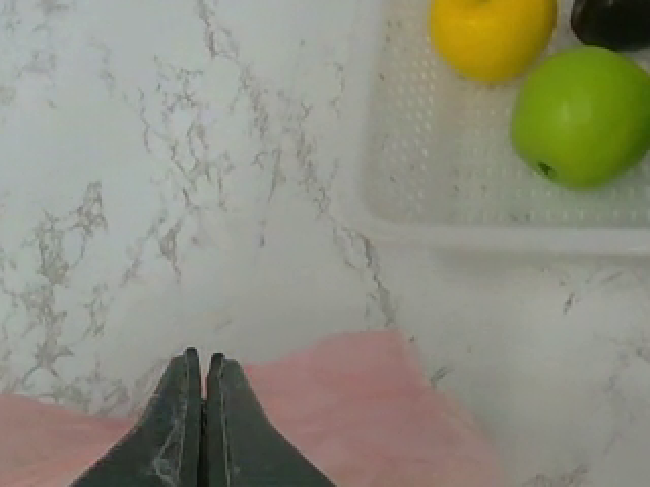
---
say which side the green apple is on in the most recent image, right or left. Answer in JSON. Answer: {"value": "right"}
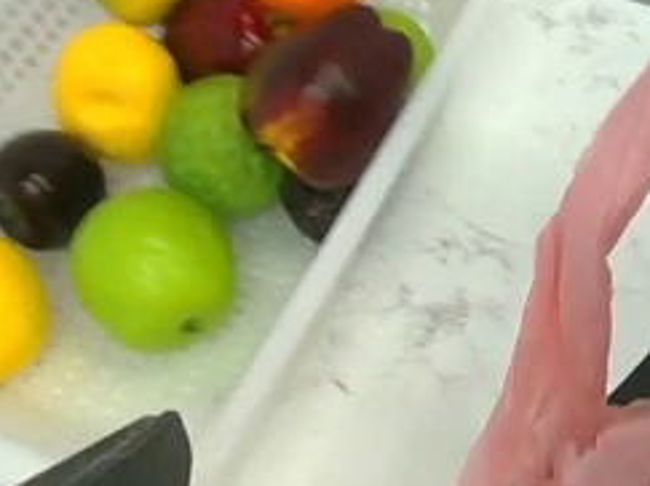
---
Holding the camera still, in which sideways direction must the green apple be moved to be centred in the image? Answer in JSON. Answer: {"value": "right"}
